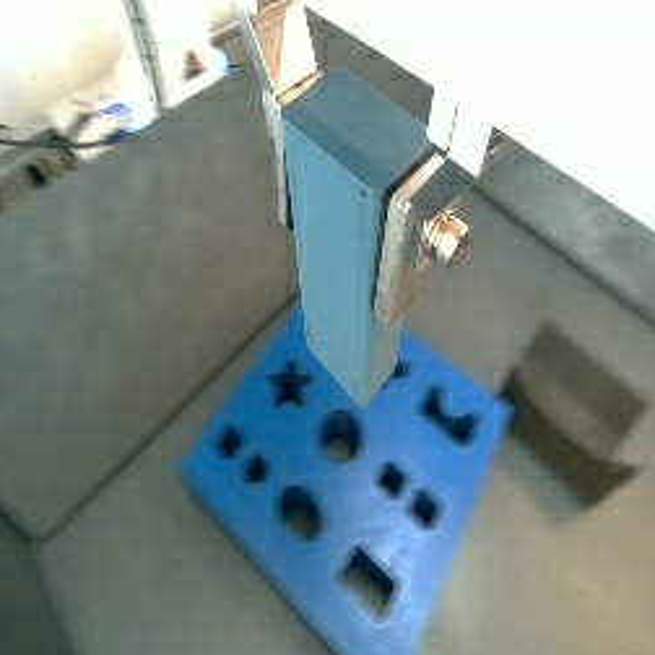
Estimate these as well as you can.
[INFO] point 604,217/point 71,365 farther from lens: point 604,217
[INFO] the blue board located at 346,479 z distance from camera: 36.7 cm
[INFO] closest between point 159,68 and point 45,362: point 45,362
